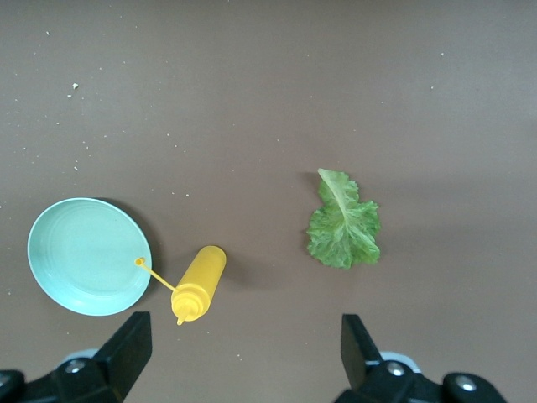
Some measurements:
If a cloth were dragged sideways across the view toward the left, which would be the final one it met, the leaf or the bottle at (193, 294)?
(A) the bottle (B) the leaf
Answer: A
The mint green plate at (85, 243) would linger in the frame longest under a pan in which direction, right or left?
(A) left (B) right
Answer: A
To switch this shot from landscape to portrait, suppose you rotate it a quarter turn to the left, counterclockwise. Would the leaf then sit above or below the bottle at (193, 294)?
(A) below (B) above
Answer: B
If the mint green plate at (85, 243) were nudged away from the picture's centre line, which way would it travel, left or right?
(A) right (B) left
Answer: B
